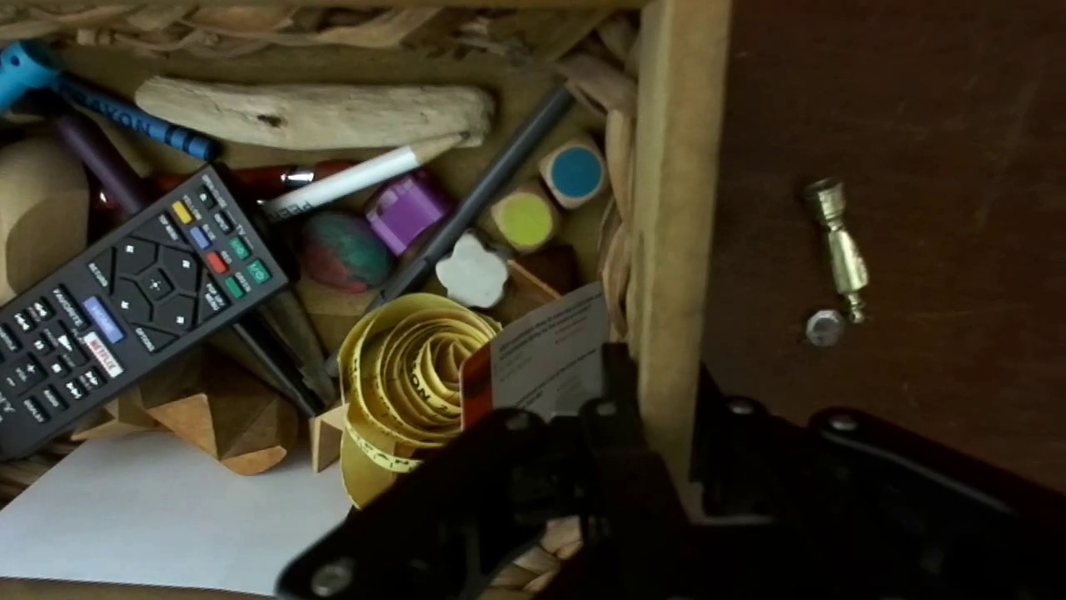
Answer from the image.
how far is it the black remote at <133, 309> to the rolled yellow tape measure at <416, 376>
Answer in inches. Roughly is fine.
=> Roughly 4 inches.
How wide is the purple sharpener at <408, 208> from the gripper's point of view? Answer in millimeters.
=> About 29 millimeters.
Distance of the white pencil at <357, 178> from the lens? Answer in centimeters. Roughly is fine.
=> 21 centimeters from the camera.
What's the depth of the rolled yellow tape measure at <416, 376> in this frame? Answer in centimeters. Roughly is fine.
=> It's roughly 21 centimeters from the lens.
